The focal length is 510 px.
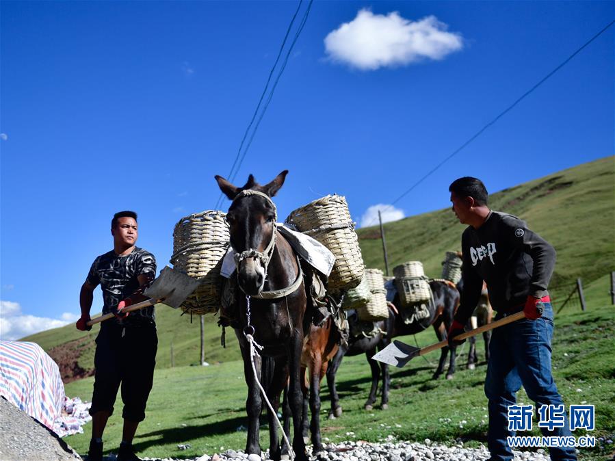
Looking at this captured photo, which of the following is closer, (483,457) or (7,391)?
(483,457)

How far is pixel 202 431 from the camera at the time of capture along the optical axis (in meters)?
10.6

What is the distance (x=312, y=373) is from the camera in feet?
27.9

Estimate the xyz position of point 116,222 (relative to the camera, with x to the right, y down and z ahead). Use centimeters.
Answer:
(-235, -10, 628)

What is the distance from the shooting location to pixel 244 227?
16.3 ft

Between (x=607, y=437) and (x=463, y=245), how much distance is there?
3.20m

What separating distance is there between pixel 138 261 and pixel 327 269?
232cm

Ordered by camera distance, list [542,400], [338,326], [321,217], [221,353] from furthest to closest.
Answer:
[221,353] > [338,326] > [321,217] > [542,400]

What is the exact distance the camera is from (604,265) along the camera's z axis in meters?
48.8

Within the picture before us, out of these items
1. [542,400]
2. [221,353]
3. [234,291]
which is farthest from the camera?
[221,353]

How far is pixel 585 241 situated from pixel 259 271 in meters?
62.7

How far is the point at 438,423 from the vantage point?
7953mm

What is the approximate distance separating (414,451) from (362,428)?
2556mm

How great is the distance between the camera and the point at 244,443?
8188 mm

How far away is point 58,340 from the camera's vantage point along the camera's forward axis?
7969cm

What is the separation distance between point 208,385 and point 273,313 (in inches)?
695

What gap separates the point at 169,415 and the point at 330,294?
9.19 meters

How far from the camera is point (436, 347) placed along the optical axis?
5566 mm

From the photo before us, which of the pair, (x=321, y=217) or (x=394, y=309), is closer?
(x=321, y=217)

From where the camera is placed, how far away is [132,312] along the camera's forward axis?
595 centimetres

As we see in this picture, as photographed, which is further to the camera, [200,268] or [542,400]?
[200,268]

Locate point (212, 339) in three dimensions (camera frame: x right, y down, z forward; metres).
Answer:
(-12.36, 14.19, 66.31)

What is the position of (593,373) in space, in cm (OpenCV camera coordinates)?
(544, 273, 971)
